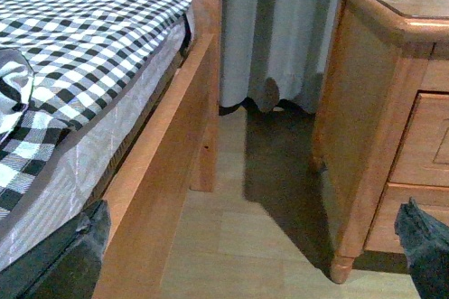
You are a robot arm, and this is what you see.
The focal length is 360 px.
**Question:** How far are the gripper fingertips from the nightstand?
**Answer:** About 0.441 meters

